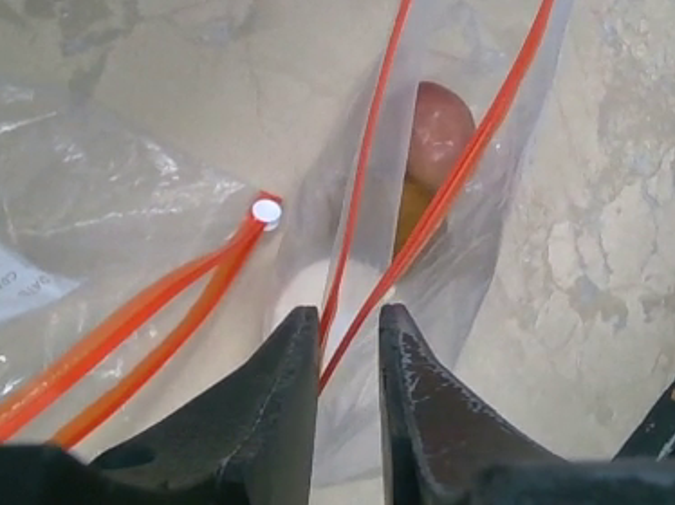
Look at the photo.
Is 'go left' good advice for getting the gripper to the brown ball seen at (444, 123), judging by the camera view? no
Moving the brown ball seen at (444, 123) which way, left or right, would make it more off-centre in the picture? right
